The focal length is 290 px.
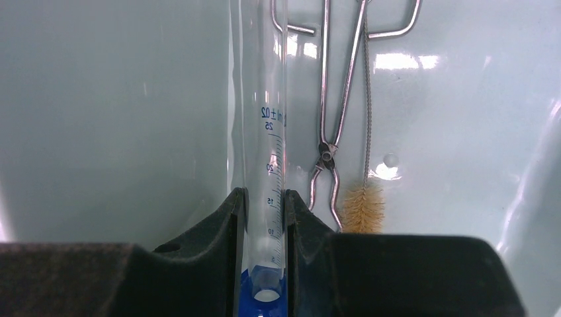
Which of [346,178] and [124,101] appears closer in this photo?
[346,178]

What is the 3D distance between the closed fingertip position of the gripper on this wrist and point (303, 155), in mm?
47

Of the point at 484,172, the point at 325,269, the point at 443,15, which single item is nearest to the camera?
the point at 325,269

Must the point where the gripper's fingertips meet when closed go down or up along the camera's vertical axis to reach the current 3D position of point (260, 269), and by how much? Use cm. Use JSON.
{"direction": "down", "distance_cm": 3.5}

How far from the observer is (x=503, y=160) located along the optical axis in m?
0.161

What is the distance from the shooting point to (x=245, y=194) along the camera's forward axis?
0.135 meters

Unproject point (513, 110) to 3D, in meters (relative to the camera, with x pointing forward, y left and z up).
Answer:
(0.152, -0.125, 0.027)

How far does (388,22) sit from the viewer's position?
151 mm

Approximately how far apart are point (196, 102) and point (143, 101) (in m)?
0.041

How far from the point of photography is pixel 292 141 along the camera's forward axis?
18.4 centimetres

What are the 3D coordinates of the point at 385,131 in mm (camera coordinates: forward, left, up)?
(170, -62, 18)

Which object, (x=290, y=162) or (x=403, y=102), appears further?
(x=290, y=162)

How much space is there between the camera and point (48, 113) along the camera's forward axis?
8.76 inches

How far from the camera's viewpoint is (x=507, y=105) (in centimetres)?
15.2

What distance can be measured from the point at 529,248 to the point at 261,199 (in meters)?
0.162

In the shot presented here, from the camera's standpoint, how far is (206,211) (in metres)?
0.220

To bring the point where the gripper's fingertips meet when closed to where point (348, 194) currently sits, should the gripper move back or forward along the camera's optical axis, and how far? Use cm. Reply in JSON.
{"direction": "forward", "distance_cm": 3.7}

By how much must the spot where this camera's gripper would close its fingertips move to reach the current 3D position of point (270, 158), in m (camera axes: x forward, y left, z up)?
(-0.022, -0.003, 0.019)

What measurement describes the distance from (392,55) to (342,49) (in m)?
0.027

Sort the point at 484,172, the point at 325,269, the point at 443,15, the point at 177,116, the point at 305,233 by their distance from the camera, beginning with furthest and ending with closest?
1. the point at 177,116
2. the point at 484,172
3. the point at 443,15
4. the point at 305,233
5. the point at 325,269

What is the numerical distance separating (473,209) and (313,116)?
113mm

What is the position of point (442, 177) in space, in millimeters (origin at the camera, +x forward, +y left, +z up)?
(171, -97, -10)

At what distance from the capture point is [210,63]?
18.1cm

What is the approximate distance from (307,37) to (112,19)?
0.427 feet

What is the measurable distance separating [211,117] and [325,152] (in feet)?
0.262

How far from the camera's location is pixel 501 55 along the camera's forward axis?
0.476 ft

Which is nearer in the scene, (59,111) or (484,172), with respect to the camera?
(484,172)
